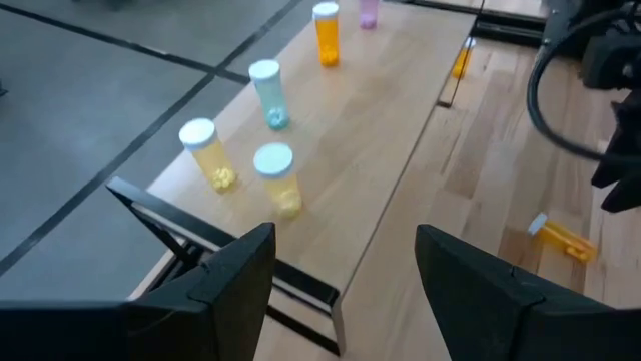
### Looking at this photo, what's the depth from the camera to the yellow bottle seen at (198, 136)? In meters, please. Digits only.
0.232

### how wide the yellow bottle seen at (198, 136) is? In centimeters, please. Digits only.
2.2

